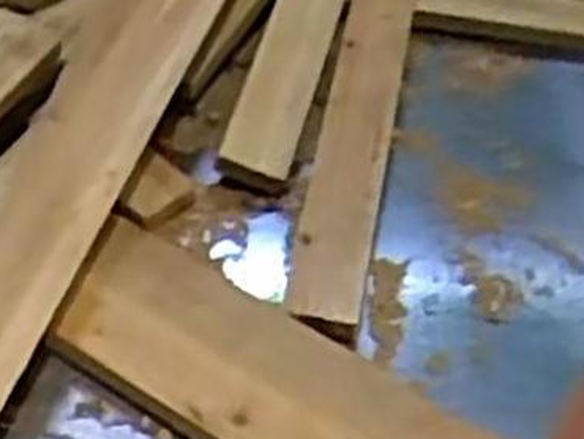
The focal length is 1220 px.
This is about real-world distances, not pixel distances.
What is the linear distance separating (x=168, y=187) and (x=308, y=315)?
0.501 feet

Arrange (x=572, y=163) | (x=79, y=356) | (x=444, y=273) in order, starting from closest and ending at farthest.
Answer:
(x=79, y=356)
(x=444, y=273)
(x=572, y=163)

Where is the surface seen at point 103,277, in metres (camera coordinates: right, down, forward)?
(-0.117, 0.036, 0.762)

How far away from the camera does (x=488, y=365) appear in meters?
0.778

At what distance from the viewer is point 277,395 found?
0.724 metres

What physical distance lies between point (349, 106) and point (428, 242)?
14.7 cm

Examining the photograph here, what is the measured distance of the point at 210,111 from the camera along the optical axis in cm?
96.4

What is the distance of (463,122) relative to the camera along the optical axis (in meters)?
0.975

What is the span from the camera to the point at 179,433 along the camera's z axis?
2.352 feet

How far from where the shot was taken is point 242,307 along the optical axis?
2.548 ft

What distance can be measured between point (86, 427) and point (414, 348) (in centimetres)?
21.4

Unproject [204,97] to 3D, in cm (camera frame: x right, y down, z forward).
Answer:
(-6.8, -9.6, 95.8)

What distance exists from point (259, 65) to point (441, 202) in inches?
7.29

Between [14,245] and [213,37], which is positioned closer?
[14,245]

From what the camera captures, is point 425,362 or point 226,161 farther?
point 226,161

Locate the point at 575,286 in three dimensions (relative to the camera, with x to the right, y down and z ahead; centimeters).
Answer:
(19.7, 4.7, 83.9)

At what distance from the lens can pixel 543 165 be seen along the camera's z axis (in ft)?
3.068

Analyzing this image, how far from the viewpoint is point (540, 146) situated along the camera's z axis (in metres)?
0.951

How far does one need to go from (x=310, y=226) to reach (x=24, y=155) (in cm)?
19.7

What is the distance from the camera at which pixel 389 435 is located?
717mm

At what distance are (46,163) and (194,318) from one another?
0.147m

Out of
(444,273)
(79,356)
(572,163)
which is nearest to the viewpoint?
(79,356)

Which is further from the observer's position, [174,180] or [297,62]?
[297,62]
